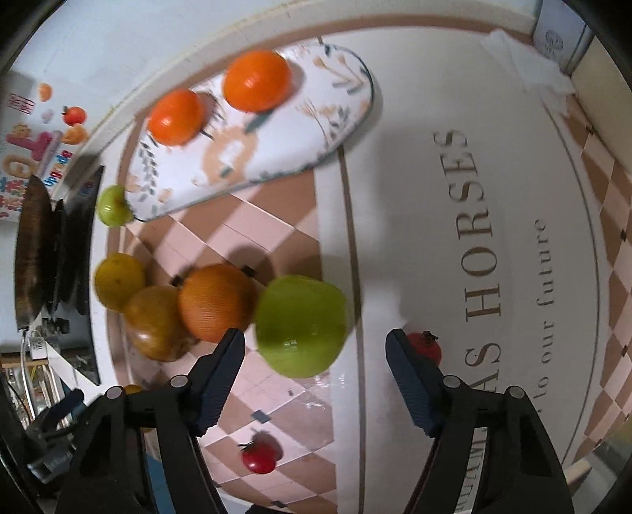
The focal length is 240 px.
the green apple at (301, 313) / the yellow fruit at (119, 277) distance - 18.7 cm
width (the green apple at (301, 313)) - 5.1 cm
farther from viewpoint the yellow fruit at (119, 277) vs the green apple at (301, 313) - the yellow fruit
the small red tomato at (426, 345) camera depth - 12.4 cm
